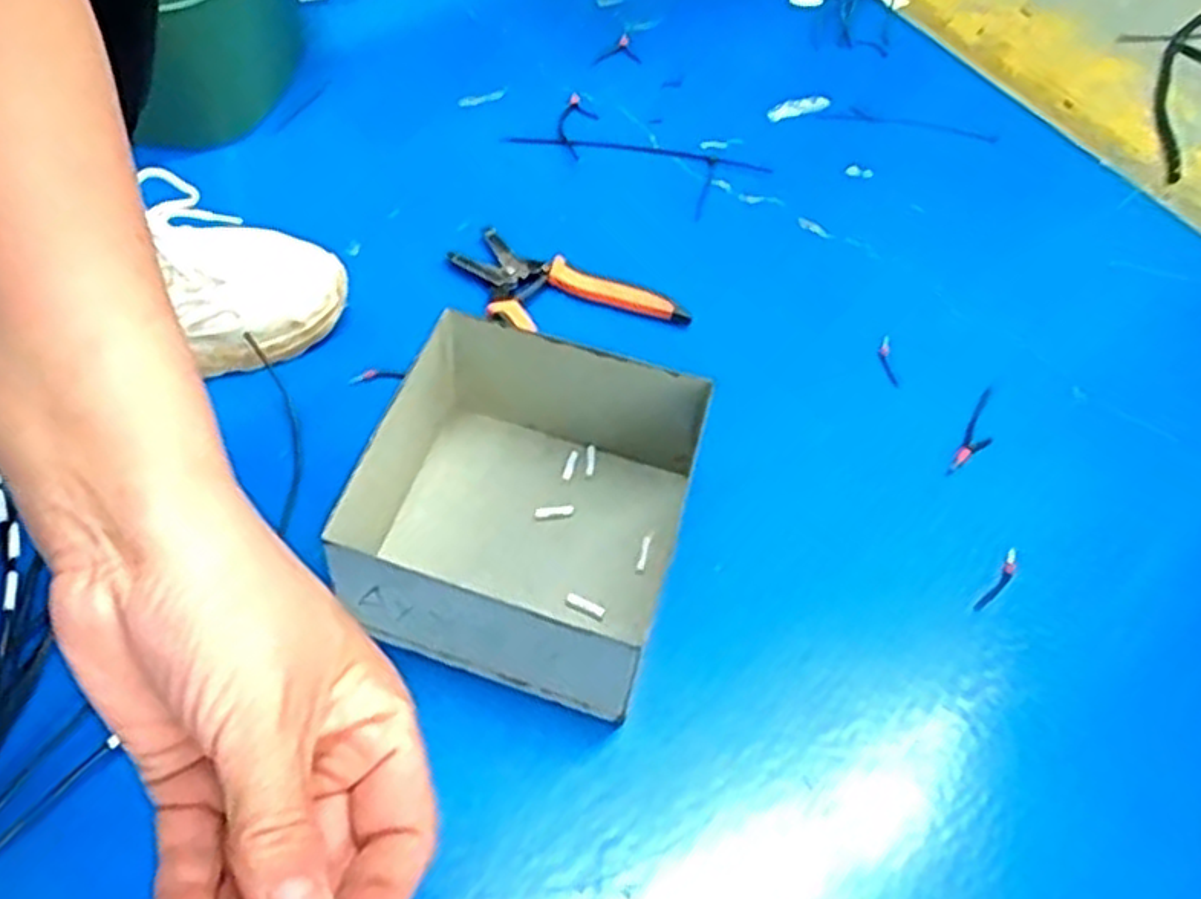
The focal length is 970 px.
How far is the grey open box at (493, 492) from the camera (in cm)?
51.7
